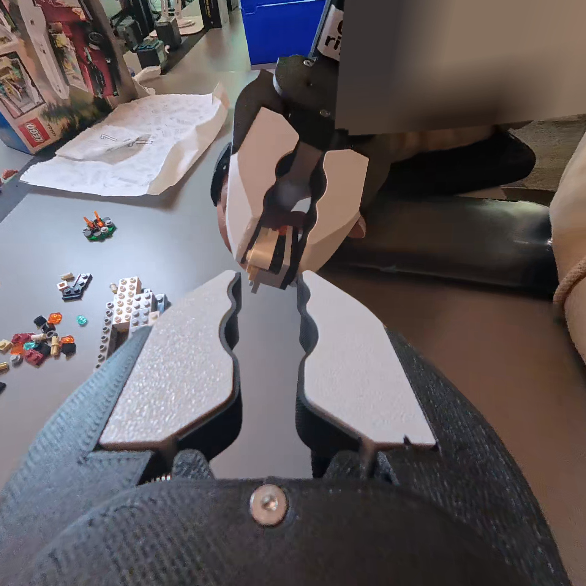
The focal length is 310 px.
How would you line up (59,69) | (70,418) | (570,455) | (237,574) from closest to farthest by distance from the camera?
(237,574), (70,418), (570,455), (59,69)

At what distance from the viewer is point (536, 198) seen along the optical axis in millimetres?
407

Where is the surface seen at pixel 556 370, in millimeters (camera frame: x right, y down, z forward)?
(178, 53, 222)

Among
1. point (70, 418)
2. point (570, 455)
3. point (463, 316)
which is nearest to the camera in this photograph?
point (70, 418)

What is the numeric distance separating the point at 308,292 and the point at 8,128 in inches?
21.78

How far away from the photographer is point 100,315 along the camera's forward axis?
0.254m

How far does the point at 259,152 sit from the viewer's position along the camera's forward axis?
0.158 m

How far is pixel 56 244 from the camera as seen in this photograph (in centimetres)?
30.9

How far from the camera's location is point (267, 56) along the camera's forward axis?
696 millimetres

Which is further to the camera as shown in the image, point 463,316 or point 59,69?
point 59,69

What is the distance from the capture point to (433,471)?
0.060 meters

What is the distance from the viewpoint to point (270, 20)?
0.644 metres

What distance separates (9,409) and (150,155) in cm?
34.1

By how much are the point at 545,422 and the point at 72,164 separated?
1.824 feet

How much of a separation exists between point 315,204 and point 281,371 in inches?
4.81

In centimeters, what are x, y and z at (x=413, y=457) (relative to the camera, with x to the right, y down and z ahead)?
(2.4, 3.3, 6.3)

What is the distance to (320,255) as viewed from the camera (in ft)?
0.506

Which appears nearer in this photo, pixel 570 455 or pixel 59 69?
pixel 570 455

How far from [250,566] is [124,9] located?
4322mm

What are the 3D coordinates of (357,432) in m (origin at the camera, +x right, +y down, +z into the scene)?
(0.013, 0.030, 0.066)

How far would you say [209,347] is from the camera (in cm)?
8.5

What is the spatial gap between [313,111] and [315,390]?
0.544 ft
